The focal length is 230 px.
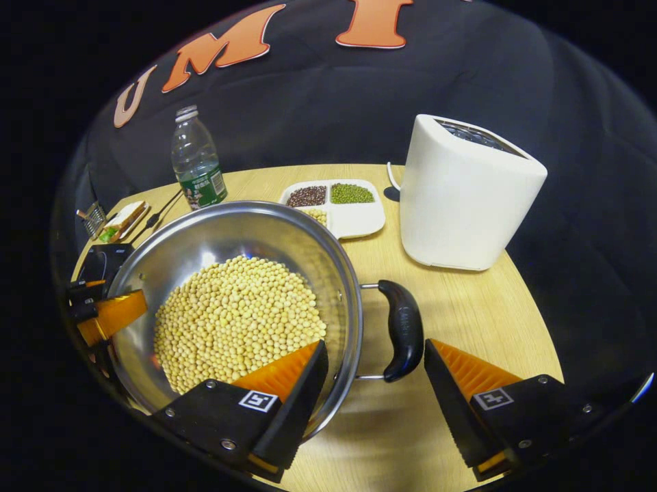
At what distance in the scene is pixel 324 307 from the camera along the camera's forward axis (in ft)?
0.619

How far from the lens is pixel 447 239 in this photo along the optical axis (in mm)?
195

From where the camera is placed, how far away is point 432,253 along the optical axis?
213 millimetres

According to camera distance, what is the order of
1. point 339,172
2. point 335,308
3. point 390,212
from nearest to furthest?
point 335,308, point 390,212, point 339,172

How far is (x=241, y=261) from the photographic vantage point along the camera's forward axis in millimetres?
246

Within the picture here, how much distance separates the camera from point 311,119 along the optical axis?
18.70 inches

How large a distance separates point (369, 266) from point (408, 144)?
0.456 metres

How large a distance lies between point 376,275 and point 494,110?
0.603 m

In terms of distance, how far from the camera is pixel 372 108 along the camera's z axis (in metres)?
0.440

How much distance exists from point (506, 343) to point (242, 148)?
70.3cm

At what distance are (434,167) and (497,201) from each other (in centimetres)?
6.9

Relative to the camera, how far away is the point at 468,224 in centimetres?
17.6

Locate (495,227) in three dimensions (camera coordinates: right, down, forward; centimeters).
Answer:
(16.0, -2.2, 16.8)

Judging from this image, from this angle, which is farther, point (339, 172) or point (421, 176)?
point (339, 172)

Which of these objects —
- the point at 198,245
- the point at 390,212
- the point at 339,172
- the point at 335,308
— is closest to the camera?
the point at 335,308

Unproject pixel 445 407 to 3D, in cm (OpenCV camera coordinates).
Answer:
(5.4, 9.7, 7.2)

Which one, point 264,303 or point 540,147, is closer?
point 264,303

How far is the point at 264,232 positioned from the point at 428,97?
53.2 cm

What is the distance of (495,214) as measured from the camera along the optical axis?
0.159m

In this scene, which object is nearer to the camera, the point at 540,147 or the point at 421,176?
the point at 421,176

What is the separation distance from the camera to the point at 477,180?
145 millimetres

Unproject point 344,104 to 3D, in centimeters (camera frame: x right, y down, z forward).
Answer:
(1.7, -39.9, 43.9)

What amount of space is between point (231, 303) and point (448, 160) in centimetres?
25.6
